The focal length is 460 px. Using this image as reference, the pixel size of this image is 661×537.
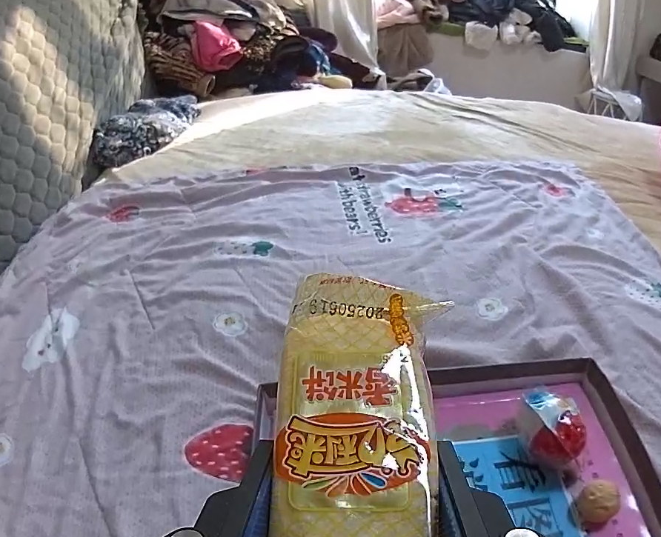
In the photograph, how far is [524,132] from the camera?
1100 millimetres

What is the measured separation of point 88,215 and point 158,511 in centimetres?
54.6

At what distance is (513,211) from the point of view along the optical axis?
0.654m

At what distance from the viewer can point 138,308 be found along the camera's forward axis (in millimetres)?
488

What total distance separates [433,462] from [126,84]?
1433 mm

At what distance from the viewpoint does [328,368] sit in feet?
0.369

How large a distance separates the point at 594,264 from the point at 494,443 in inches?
13.22

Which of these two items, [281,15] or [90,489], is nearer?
[90,489]

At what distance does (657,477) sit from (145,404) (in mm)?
439

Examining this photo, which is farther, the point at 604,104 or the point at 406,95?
the point at 604,104

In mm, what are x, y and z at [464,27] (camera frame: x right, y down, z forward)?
(745, -1441, 2344)

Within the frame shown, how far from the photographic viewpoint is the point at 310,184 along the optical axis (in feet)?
2.434

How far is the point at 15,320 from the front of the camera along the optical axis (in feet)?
1.529

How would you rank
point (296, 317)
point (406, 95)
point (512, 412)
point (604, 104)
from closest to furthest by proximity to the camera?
point (296, 317)
point (512, 412)
point (406, 95)
point (604, 104)

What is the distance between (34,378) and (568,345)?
0.556 m

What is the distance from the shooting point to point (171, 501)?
300mm

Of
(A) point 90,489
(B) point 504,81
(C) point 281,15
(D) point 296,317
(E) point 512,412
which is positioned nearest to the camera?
(D) point 296,317

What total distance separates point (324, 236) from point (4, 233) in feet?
1.886

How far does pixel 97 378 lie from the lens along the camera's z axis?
403mm

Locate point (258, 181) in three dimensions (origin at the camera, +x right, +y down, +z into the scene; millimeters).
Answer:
(-120, -147, 755)

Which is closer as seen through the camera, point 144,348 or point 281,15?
point 144,348

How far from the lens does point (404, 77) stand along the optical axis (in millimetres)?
2193

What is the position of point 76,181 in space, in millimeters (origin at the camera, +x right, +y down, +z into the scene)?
(-574, -215, 915)
